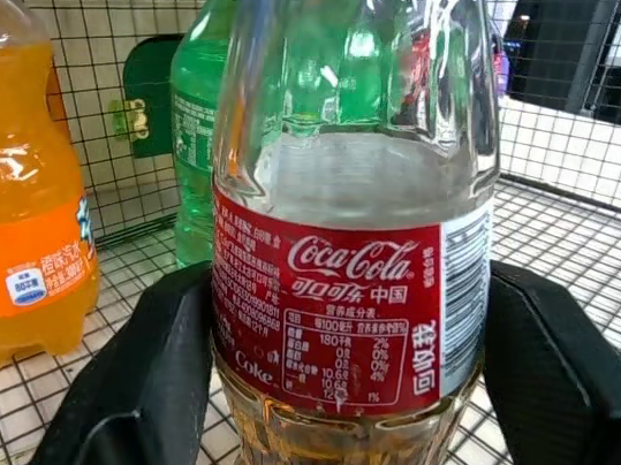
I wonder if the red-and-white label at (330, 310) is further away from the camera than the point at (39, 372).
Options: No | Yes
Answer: No
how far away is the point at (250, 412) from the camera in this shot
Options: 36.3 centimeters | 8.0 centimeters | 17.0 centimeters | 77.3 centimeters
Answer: 8.0 centimeters
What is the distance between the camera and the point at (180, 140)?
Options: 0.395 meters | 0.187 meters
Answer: 0.187 meters
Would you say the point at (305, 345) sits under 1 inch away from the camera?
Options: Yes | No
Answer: No
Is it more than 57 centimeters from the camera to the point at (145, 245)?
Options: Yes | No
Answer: No
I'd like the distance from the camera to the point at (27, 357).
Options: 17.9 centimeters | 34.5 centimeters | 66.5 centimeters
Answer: 17.9 centimeters
